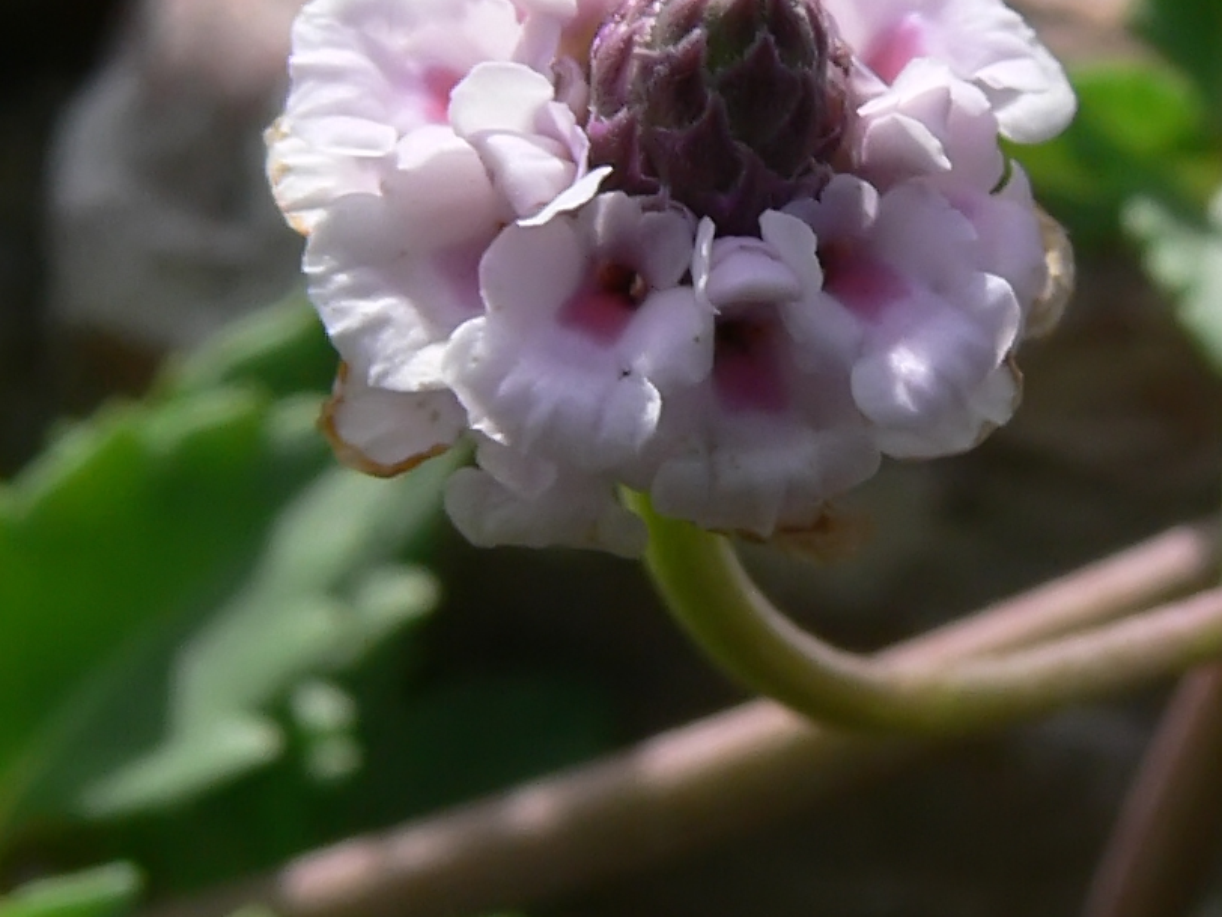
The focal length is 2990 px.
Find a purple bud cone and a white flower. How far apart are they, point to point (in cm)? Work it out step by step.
Purple bud cone: at (720, 88), depth ≈ 5.3 cm
White flower: at (661, 190), depth ≈ 5.4 cm
Gap in the image plane ≈ 0.2 cm
Depth gap = 5.4 − 5.3 = 0.1 cm
Total distance = √(gap in the image plane² + depth gap²) = √(0.2² + 0.1²) = 0.2 cm
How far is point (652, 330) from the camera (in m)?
0.05
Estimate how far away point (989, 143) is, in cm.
5.6
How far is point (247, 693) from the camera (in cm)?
8.0
